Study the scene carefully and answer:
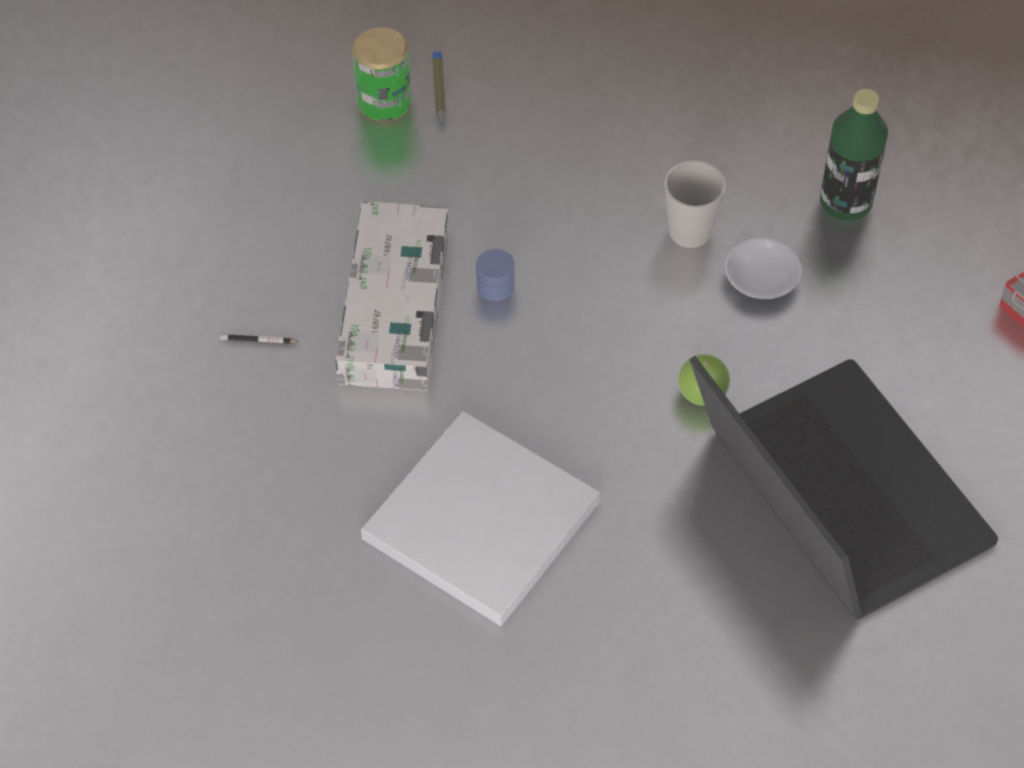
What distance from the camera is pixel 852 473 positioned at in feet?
8.179

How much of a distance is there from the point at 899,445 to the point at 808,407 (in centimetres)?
11.8

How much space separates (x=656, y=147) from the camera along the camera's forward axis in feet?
9.173

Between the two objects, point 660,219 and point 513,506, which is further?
point 660,219

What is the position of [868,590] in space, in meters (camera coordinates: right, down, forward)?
(0.408, 0.236, 2.403)

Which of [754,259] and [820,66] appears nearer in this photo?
[754,259]

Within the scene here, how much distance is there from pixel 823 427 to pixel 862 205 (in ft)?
1.119

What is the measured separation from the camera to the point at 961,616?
239.8 cm

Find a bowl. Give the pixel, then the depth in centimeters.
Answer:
[763,268], 267.6 centimeters

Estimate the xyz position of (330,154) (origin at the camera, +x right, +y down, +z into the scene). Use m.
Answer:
(-0.241, -0.305, 2.792)

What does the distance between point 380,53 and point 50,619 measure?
85.8 cm

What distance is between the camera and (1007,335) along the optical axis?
262.0cm

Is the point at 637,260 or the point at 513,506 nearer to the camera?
the point at 513,506

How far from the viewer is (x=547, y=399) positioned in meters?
2.569

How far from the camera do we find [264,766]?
229.9 cm

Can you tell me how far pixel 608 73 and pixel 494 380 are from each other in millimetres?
531

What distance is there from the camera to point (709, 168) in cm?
265.6

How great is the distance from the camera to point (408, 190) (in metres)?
2.757

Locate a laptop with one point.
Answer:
(851, 484)
